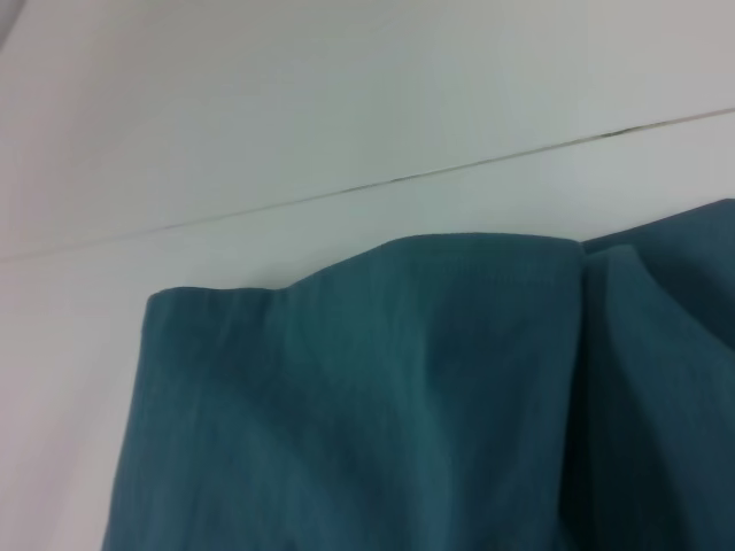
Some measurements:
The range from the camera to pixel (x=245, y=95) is 490 millimetres.
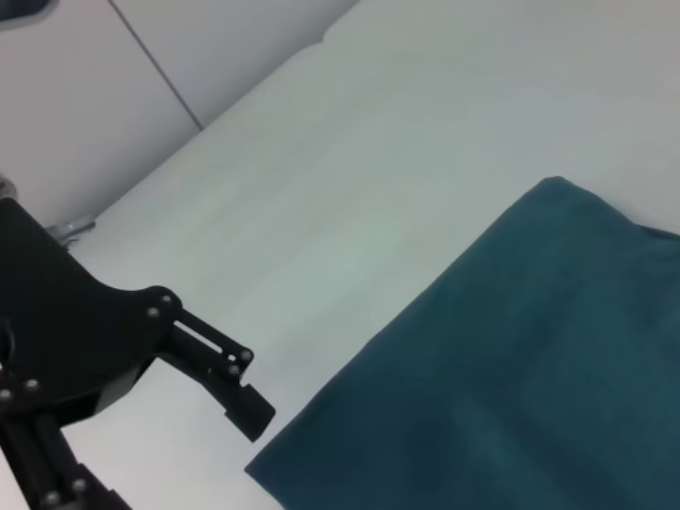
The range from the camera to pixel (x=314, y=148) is 727 millimetres.
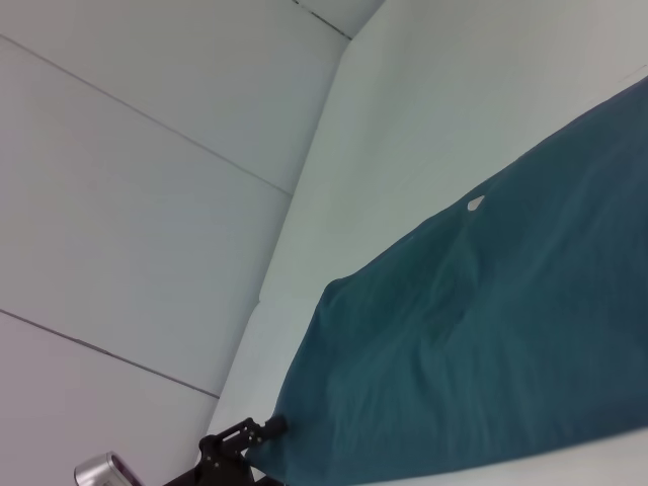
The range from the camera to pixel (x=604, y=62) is 453 millimetres.
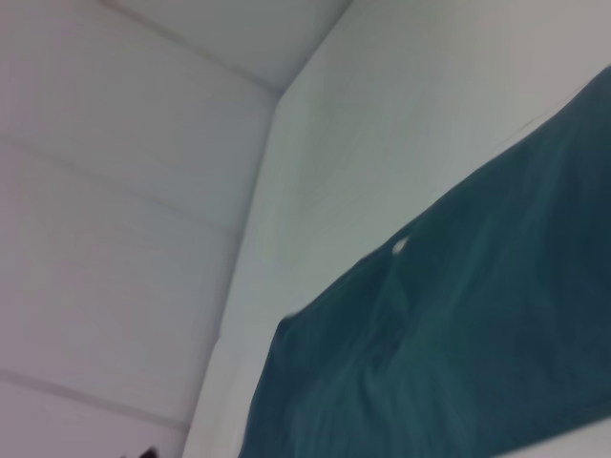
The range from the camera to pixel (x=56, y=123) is 1045 millimetres.
